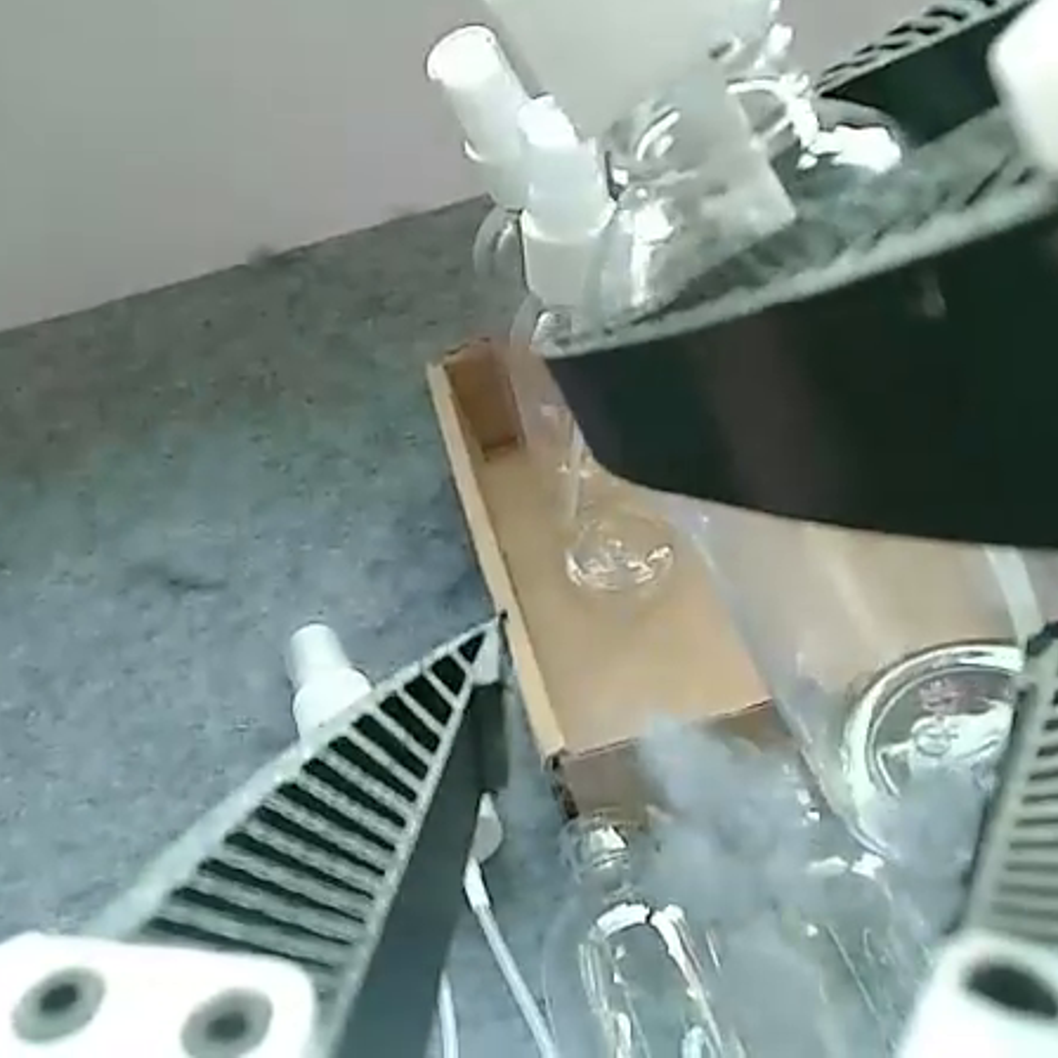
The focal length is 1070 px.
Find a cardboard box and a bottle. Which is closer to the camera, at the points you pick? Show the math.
Cardboard box: pixel (601, 667), depth ≈ 29.0 cm
Bottle: pixel (485, 95), depth ≈ 24.1 cm
Compare the depths: 24.1 < 29.0
Closer: bottle
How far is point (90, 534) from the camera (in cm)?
36.6
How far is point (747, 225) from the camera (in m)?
0.09
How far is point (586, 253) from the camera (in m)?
0.23
